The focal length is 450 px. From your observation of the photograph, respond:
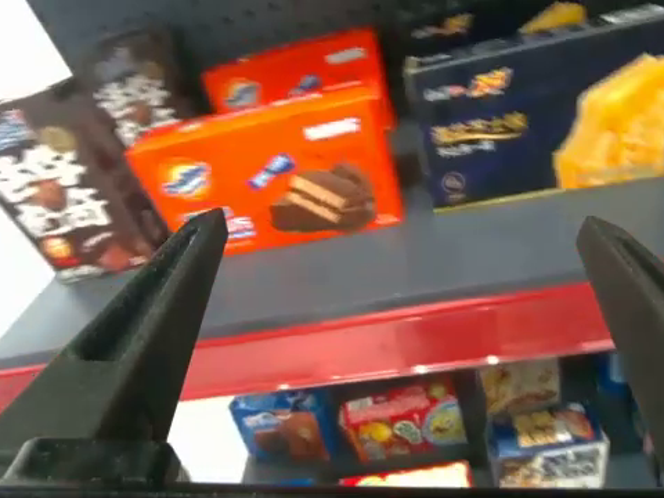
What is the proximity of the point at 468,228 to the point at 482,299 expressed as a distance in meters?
0.07

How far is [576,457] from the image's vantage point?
0.42 metres

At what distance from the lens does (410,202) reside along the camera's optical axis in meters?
0.35

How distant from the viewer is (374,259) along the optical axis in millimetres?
310

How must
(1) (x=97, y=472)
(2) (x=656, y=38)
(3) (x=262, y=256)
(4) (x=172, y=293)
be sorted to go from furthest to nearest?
(3) (x=262, y=256), (2) (x=656, y=38), (4) (x=172, y=293), (1) (x=97, y=472)

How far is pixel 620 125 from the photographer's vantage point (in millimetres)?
277

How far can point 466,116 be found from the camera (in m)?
0.29

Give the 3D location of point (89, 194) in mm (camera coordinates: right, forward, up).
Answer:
(-180, 348, 41)

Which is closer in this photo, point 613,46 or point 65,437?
point 65,437

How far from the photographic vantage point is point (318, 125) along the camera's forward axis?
0.941ft

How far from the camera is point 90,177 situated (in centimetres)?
34.0

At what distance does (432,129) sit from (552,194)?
0.334 ft

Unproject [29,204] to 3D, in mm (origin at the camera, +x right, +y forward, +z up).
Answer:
(-228, 356, 34)

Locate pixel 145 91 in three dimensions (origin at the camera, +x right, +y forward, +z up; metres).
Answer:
(-0.182, 0.458, 0.155)

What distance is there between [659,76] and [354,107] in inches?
7.32

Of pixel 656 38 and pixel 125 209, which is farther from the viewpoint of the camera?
pixel 125 209

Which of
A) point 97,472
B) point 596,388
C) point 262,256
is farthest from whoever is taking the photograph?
point 596,388

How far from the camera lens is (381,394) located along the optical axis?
60.6 centimetres

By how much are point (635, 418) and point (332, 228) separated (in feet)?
1.62

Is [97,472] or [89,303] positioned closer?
[97,472]

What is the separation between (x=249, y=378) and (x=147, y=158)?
0.539 feet

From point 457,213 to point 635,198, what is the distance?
11.7cm

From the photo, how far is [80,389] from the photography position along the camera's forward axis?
2.93 inches
